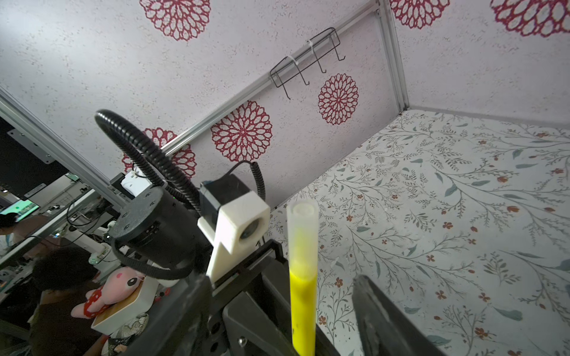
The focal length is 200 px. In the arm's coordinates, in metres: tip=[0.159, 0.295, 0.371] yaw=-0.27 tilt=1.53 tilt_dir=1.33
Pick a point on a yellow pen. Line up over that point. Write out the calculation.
Yellow pen: at (303, 209)
Going straight down, the gripper lands at: (302, 310)
Gap right in the image ≈ 0.025 m
Gap up in the image ≈ 0.016 m
Image right, in the arm's axes = (cos(yaw), sin(yaw)) = (cos(-0.27), sin(-0.27)) = (0.964, -0.267)
Image up, in the arm's axes = (-sin(yaw), cos(yaw)) = (0.267, 0.964)
Move = gap right * image right + gap up * image up = 0.025 * (0.964, -0.267) + 0.016 * (0.267, 0.964) = (0.028, 0.009) m
New position = tip + move = (0.159, 0.295) + (0.028, 0.009) = (0.187, 0.304) m
Length of the move = sqrt(0.028^2 + 0.009^2) = 0.029 m
Lined up already (within 0.02 m)? 0.029 >= 0.02, so no
